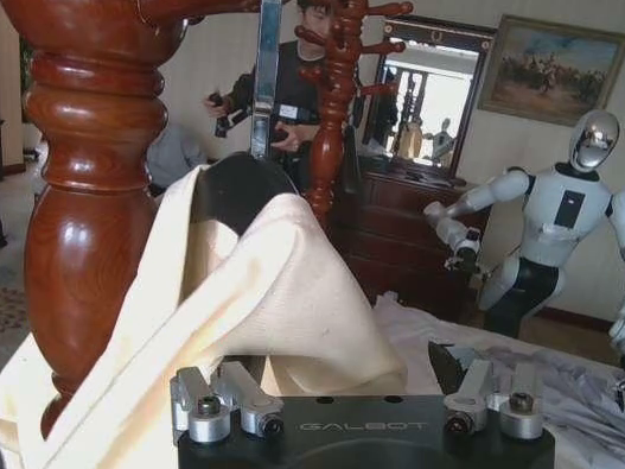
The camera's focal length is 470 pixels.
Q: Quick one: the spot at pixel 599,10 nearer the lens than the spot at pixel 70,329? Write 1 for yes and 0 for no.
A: 0
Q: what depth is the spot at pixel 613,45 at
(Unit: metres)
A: Around 2.95 m
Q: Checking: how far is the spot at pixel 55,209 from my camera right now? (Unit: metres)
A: Around 0.26 m
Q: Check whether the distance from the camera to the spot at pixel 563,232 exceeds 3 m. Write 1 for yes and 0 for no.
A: 0
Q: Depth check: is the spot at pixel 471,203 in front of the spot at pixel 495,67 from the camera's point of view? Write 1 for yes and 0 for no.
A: 1
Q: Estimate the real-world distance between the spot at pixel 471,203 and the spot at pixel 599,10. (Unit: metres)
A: Around 1.99 m
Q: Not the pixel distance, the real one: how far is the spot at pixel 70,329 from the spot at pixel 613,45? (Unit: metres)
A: Around 3.61 m
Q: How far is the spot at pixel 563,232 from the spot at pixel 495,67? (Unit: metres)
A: Around 1.77 m
